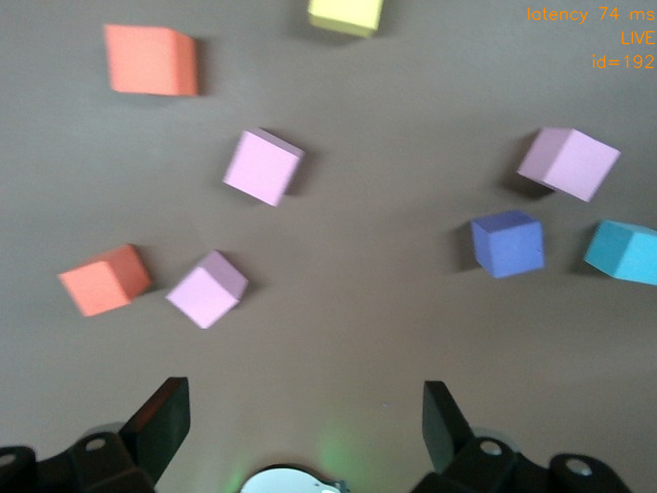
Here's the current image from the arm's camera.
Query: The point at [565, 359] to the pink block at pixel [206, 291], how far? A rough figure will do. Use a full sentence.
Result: The distance of the point at [565, 359] from the pink block at pixel [206, 291] is about 20 inches.
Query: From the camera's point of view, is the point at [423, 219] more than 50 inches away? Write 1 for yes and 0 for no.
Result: 0
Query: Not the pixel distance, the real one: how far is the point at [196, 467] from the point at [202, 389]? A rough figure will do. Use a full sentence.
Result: The straight-line distance between the point at [196, 467] and the point at [202, 389] is 6 inches.
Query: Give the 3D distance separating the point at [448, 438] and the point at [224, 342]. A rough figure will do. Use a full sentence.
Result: Between the point at [448, 438] and the point at [224, 342], the distance is 19 inches.
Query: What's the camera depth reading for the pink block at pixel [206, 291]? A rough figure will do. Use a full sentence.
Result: The depth of the pink block at pixel [206, 291] is 18 inches.
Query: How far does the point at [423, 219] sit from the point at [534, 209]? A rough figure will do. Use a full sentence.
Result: The estimated distance from the point at [423, 219] to the point at [534, 209] is 6 inches.
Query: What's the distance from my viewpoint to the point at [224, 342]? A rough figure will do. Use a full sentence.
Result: Relative to the camera, the point at [224, 342] sits at a depth of 22 inches.
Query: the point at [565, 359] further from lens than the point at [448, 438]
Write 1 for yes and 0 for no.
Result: 1
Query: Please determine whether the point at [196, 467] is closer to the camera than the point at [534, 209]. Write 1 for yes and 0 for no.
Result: 0
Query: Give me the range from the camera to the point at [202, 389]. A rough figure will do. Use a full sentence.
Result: Seen from the camera, the point at [202, 389] lies at a depth of 23 inches.
